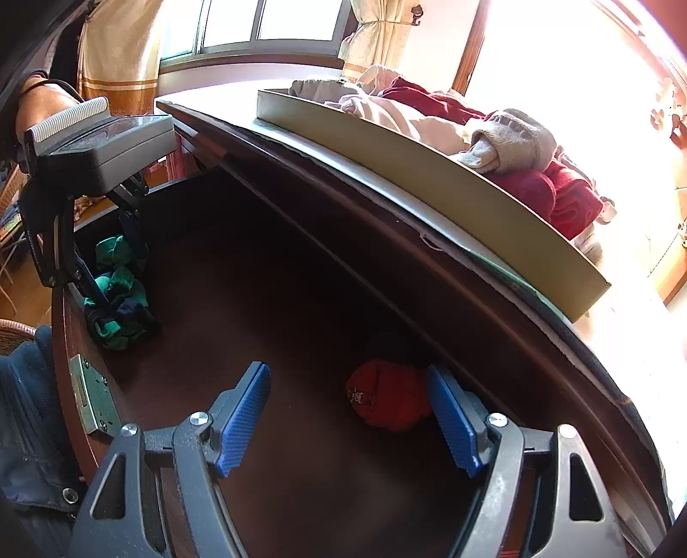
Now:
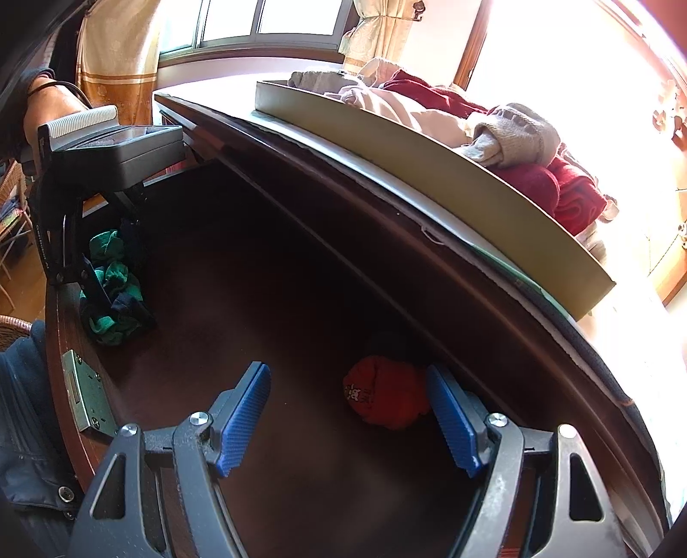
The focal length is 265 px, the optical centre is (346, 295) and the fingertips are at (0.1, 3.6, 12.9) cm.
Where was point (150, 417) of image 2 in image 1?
[156, 420]
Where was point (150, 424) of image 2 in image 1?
[153, 425]
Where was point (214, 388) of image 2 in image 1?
[215, 389]
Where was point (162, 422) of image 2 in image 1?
[163, 423]
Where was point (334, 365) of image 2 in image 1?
[332, 363]
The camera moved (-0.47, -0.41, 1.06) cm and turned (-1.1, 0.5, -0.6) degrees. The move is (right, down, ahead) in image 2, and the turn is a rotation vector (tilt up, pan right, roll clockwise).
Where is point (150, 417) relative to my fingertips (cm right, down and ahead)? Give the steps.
In image 1: (156, 420)
Lens distortion: too large to triangulate
Depth by eye ≈ 15.0 cm
Right of the camera ≈ -15.5 cm
Down from the camera ≈ 9.7 cm
From the fingertips = (right, down, depth) − fingertips = (-15.5, 9.7, 15.0) − (0.1, 3.6, 12.9) = (-15.6, 6.1, 2.1) cm
If I closed now, would that point be between the fingertips? no
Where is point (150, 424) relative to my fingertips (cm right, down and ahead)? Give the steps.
In image 1: (153, 425)
Lens distortion: too large to triangulate
Depth by eye ≈ 14.7 cm
Right of the camera ≈ -15.4 cm
Down from the camera ≈ 10.1 cm
From the fingertips = (right, down, depth) − fingertips = (-15.4, 10.1, 14.7) − (0.1, 3.6, 12.9) = (-15.5, 6.5, 1.8) cm
If I closed now, would that point be between the fingertips? no
